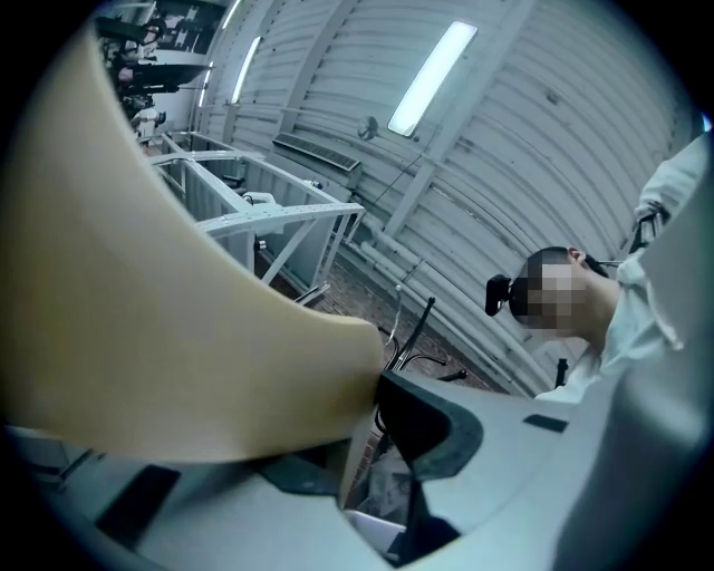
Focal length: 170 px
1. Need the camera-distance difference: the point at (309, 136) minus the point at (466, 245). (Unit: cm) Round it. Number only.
24
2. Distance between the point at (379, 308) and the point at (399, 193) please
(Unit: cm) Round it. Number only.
111
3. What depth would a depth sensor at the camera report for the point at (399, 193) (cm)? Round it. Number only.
148
